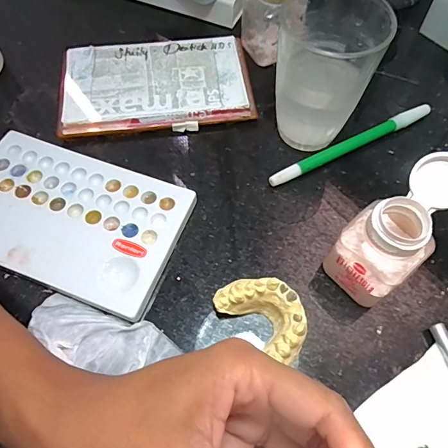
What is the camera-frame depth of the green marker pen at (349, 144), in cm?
28.8
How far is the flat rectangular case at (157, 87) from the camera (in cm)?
31.4
